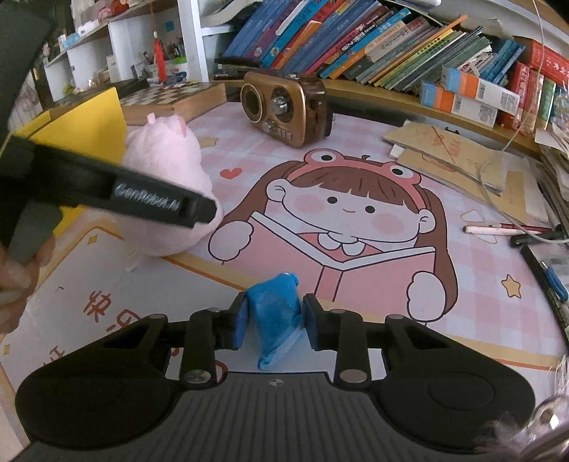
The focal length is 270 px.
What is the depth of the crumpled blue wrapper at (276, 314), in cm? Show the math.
Actual span ~ 4.0 cm
Edge pixels: (271, 278), (283, 356)
Span in pixels = sqrt((283 - 271)**2 + (356 - 278)**2) = 79 px
Depth = focal length * actual span / span in pixels = 270 * 4.0 / 79 = 13.7 cm
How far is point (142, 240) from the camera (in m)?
0.178
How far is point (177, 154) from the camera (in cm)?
17.3
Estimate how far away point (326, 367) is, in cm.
13.5
